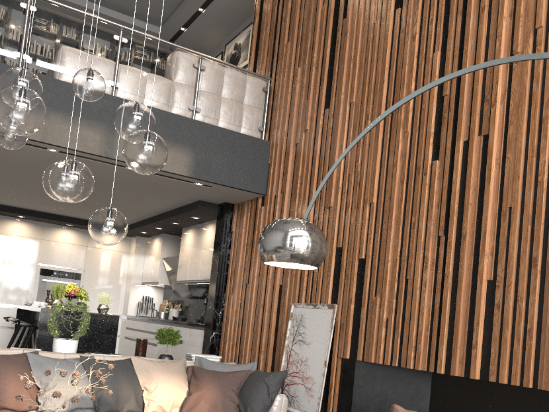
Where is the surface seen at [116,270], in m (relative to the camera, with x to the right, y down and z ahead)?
(-2.79, 1.14, 10.26)

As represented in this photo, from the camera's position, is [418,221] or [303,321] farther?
[303,321]

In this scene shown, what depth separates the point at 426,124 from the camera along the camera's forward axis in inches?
175

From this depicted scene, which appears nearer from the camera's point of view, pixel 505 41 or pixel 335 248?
pixel 505 41

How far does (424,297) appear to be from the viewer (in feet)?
13.2

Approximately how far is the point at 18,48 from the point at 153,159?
7547mm

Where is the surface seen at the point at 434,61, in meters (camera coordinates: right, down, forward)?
(1.20, -1.07, 4.49)

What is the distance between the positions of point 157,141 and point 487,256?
7.03ft

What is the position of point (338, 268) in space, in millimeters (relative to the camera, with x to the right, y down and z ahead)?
(561, 545, 5057)

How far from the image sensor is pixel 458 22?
4357 millimetres

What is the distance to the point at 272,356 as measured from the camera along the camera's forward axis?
18.8 feet

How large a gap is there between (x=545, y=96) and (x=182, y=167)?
3580mm

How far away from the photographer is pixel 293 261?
8.32 feet

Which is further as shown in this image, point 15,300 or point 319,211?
point 15,300

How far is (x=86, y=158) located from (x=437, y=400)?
3.97 metres

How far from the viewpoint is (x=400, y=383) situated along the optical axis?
176 inches

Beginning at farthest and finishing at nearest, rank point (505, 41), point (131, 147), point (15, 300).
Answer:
point (15, 300), point (505, 41), point (131, 147)

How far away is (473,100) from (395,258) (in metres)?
1.25

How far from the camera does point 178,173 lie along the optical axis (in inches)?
237

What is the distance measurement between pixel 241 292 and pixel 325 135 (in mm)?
2083

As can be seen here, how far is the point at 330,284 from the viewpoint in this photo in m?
5.07

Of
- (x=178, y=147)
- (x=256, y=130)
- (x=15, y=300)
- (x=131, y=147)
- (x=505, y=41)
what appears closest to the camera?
(x=131, y=147)

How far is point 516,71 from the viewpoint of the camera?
3802mm
